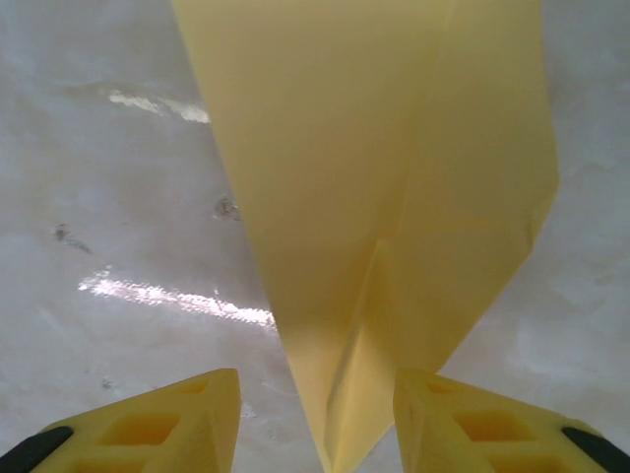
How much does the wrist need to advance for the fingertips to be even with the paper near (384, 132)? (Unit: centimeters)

~4.4 centimeters.

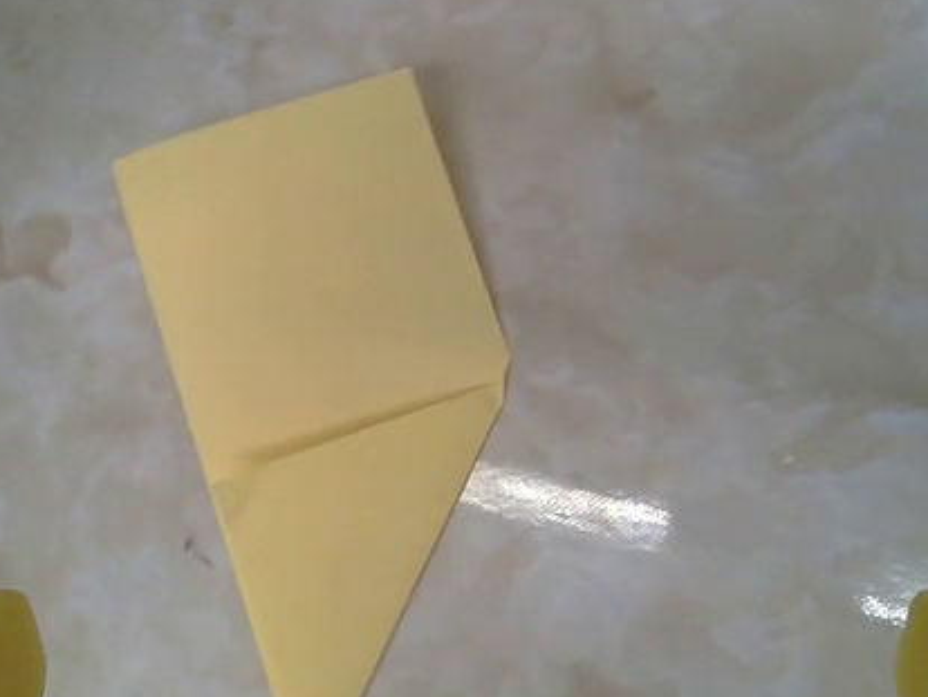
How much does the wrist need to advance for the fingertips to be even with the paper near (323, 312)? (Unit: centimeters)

~18.0 centimeters.

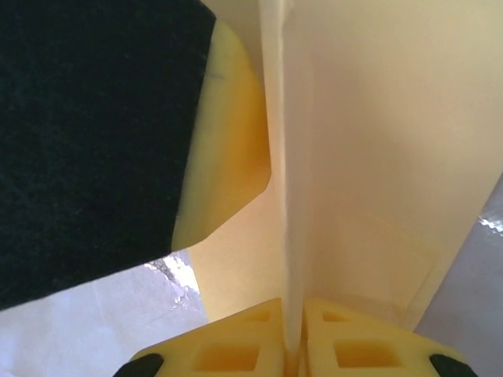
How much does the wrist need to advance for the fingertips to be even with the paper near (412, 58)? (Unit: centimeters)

~2.4 centimeters.

